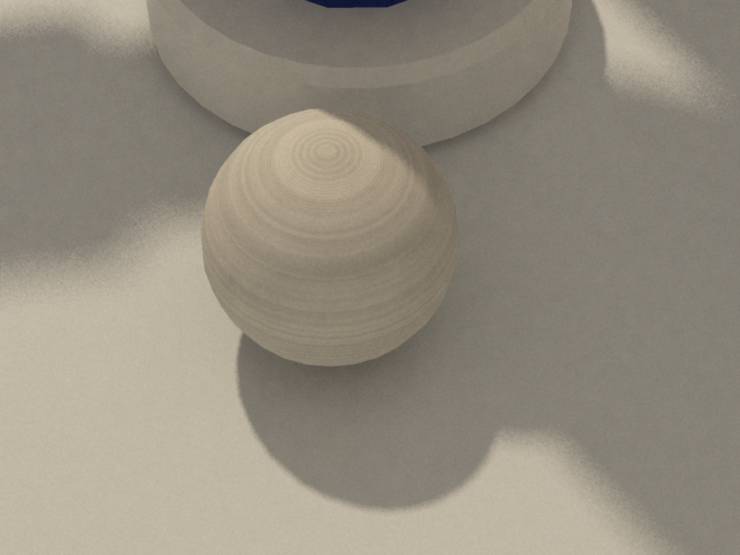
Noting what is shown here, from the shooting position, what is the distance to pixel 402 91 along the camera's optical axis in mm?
587

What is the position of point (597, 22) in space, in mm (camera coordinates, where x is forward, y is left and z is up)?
(643, -69, 77)

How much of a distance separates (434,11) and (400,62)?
0.022 metres

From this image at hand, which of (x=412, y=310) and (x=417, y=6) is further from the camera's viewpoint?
(x=417, y=6)

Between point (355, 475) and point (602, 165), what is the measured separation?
127 mm

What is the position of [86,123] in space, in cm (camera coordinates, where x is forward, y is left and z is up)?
(61.9, 8.3, 4.5)

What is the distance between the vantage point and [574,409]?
0.555 m

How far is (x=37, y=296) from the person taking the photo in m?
0.580

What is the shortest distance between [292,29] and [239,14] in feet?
0.054

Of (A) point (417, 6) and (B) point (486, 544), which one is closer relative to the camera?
(B) point (486, 544)

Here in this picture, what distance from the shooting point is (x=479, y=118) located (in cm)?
60.9

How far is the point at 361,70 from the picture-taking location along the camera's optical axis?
584 millimetres

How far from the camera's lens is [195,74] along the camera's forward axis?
1.999 feet

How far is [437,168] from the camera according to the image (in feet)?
1.784

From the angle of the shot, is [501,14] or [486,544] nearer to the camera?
[486,544]

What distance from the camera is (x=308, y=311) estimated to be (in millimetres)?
521

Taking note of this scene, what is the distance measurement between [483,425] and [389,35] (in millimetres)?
116

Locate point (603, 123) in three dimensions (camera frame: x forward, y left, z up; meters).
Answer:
(0.617, -0.068, 0.045)

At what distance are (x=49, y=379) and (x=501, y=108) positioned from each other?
153mm

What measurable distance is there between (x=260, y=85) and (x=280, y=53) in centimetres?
1.1

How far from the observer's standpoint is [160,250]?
23.20 inches
